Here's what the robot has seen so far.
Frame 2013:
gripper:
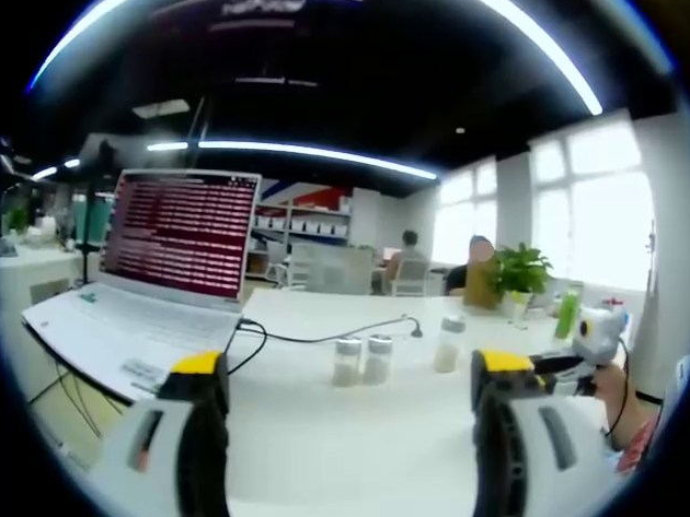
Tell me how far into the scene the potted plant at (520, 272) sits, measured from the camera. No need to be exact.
3 ft
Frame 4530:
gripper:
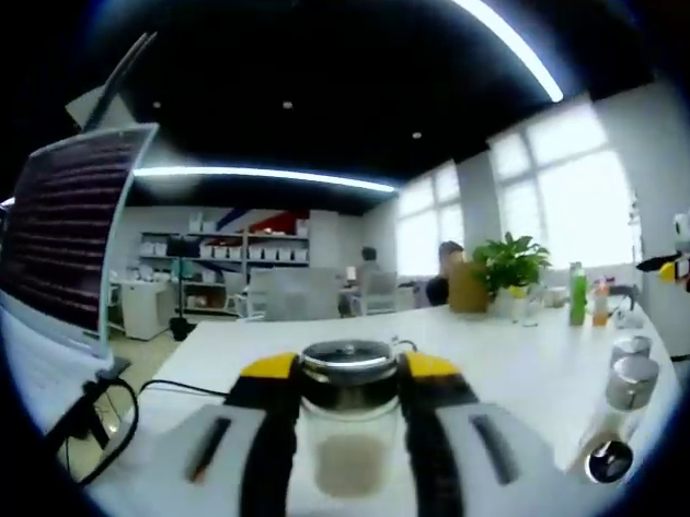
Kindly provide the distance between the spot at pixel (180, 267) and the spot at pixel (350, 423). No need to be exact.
12 ft
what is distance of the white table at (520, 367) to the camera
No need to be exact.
1 ft
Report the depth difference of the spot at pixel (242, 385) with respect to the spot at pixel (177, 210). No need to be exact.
-13 ft
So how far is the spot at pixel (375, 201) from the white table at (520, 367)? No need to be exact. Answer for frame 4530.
17 ft
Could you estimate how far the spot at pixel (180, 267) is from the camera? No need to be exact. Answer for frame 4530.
9 ft
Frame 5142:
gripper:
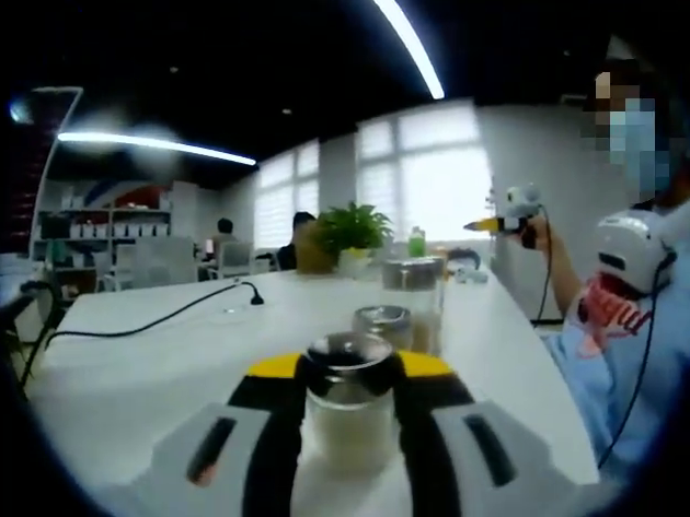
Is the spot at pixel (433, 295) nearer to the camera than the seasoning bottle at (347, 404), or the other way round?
the seasoning bottle at (347, 404)
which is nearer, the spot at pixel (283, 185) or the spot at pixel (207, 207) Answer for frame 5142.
the spot at pixel (283, 185)
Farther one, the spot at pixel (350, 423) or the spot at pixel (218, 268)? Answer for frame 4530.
the spot at pixel (218, 268)
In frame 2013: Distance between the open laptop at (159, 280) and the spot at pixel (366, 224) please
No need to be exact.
16 ft
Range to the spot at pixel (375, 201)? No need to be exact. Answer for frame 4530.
17 ft
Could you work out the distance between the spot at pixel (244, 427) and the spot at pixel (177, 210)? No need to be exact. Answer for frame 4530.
18 ft
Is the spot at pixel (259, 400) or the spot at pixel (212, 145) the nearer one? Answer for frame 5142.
the spot at pixel (259, 400)
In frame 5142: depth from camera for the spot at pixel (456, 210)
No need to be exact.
7 ft
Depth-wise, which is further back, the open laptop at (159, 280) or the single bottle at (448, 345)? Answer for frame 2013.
the single bottle
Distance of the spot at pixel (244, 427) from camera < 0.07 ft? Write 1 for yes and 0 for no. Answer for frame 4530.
0
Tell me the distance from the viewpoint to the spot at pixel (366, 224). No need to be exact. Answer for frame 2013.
17 ft
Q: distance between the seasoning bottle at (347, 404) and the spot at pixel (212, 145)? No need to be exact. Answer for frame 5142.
14 ft
